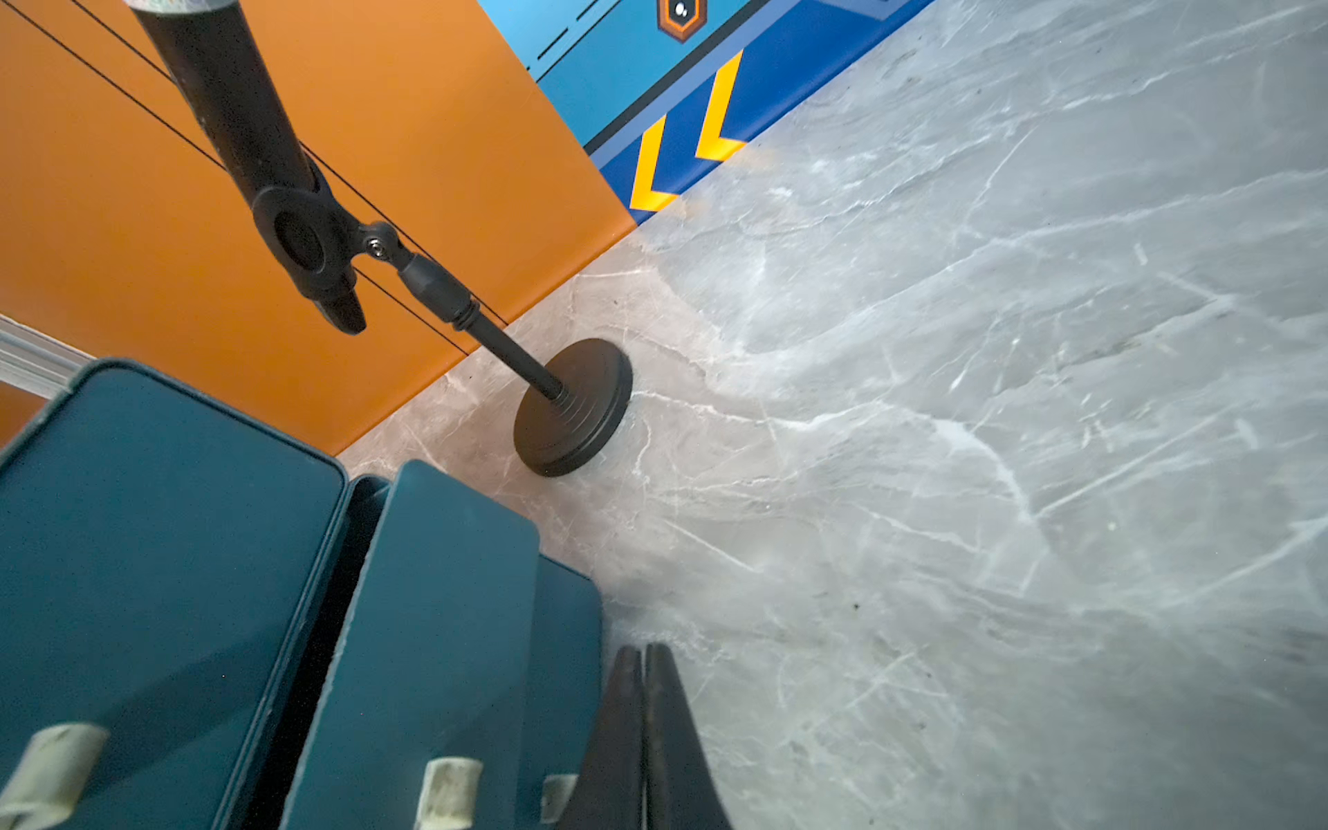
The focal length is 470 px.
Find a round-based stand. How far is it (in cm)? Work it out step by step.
Position in the image: (560, 434)
Opposite edges: (529, 468), (617, 347)
Apparent size = sqrt((617 - 529)^2 + (468 - 347)^2) = 150 px
Actual size: about 11.0 cm
Depth = focal length * actual size / apparent size = 470 * 11.0 / 150 = 34.5 cm
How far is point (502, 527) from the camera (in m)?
0.19
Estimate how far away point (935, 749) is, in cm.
16.2
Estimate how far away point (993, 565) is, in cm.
17.7
